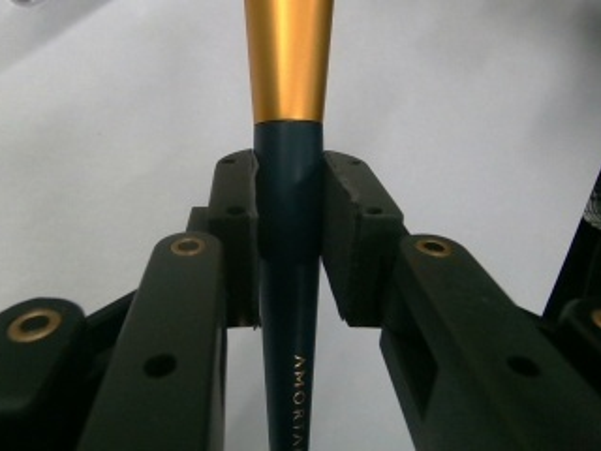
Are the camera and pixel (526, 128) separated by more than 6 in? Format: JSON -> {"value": true}
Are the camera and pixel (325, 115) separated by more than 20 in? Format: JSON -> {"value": false}
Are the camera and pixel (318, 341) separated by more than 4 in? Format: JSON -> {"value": true}
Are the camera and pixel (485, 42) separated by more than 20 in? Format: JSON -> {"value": false}
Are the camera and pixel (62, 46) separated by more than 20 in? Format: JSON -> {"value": false}
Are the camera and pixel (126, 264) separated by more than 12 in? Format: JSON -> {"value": false}
